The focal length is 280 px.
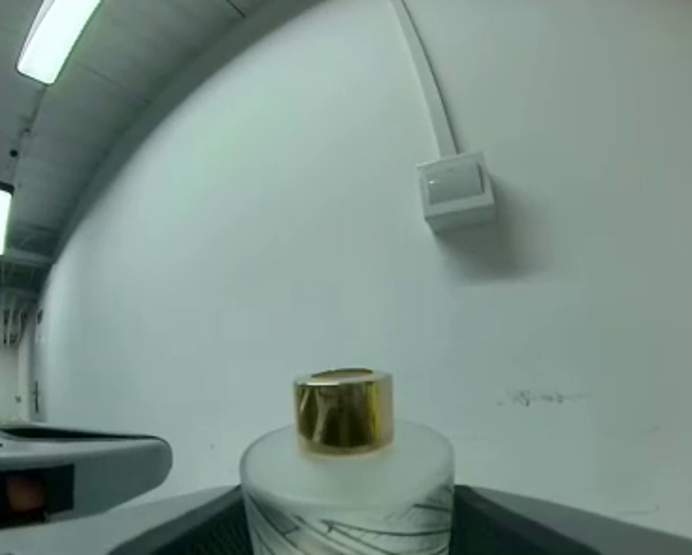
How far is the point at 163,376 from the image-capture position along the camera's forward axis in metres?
0.619

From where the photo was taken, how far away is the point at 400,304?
38.1cm

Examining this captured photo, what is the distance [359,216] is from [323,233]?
0.066m

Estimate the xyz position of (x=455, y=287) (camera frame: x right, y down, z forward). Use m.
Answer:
(0.140, 0.010, 0.353)

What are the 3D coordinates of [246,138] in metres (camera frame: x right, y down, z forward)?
(-0.237, -0.343, 0.666)

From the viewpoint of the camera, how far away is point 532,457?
251 mm

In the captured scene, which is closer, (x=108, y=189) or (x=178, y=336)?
(x=178, y=336)

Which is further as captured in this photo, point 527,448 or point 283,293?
point 283,293

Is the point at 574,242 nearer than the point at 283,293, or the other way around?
the point at 574,242

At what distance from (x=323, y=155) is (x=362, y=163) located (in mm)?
90

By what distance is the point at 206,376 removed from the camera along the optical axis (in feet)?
1.751

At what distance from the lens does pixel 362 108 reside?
512 mm

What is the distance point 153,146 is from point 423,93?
1071mm

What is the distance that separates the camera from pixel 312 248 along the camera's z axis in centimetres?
47.8

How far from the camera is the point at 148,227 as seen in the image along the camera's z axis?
2.744ft

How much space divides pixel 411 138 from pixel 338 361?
1.204 ft

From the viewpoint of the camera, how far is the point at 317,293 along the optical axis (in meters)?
0.449
